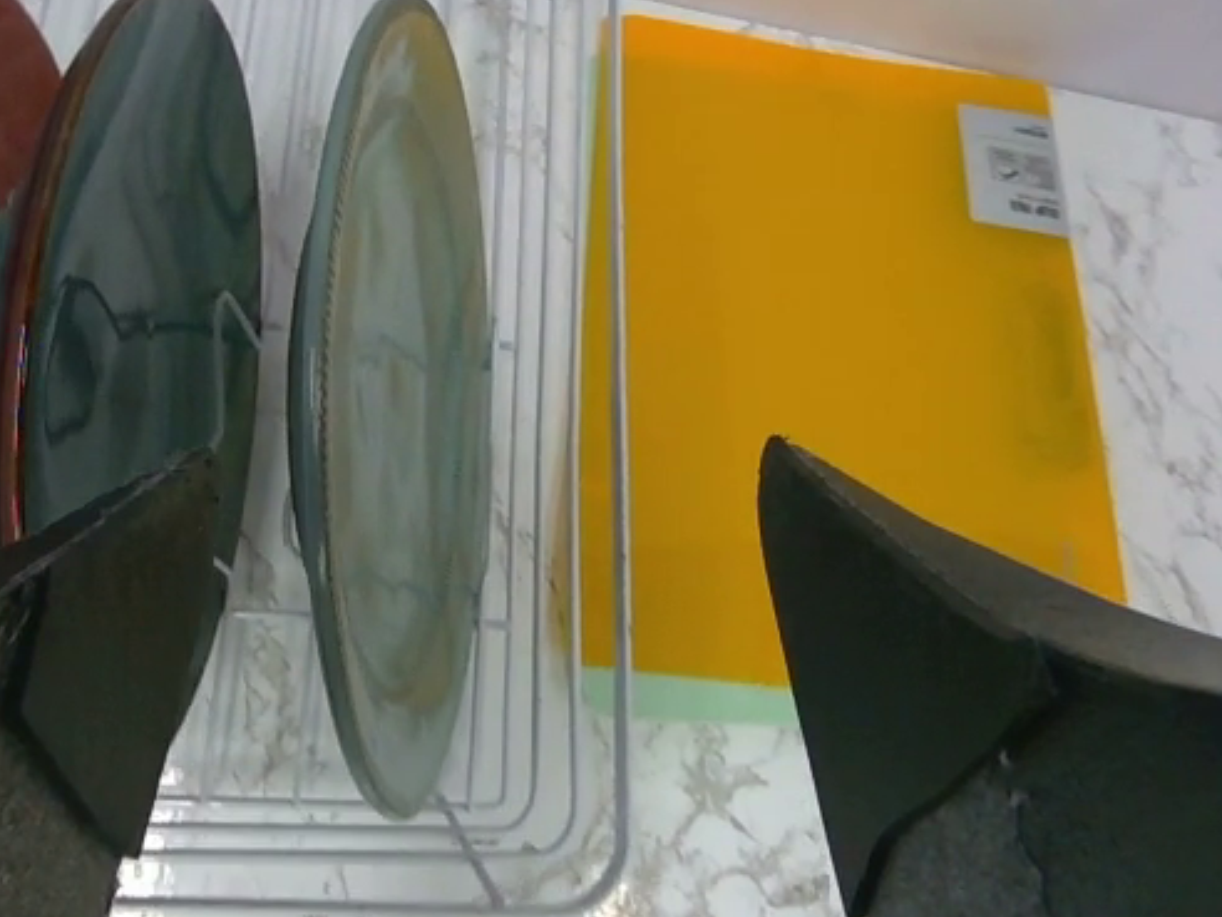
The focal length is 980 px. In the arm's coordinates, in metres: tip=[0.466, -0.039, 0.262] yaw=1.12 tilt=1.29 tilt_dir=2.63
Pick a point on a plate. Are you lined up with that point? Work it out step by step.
Plate: pixel (378, 515)
Spot straight below the gripper: (377, 648)
Error right in the picture ≈ -0.011 m
Error up in the picture ≈ 0.015 m
Picture right, in the arm's axes = (cos(yaw), sin(yaw)) = (cos(1.12), sin(1.12)) = (0.436, 0.900)
Picture up, in the arm's axes = (-sin(yaw), cos(yaw)) = (-0.900, 0.436)
Move = error right * picture right + error up * picture up = -0.011 * (0.436, 0.900) + 0.015 * (-0.900, 0.436) = (-0.018, -0.003) m
New position = tip + move = (0.466, -0.039) + (-0.018, -0.003) = (0.448, -0.042) m
Distance to move = sqrt((-0.018)^2 + (-0.003)^2) = 0.018 m
Lined up (within 0.02 m)? 0.018 < 0.02, so yes
